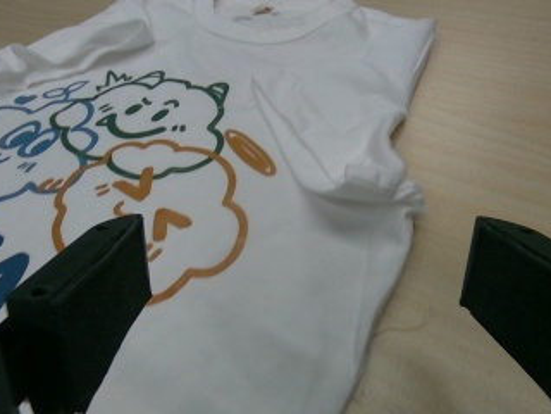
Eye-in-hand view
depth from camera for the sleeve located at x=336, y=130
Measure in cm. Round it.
The sleeve located at x=336, y=130 sits about 20 centimeters away.
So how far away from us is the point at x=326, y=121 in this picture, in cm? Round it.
Estimated at 20 centimeters.
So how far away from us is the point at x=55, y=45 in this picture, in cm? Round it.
I'd say 28 centimeters.
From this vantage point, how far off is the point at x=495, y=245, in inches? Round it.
The depth is 3 inches.
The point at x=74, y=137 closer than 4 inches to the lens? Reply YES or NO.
NO
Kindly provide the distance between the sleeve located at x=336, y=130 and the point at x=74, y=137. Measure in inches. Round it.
About 6 inches, straight-line.
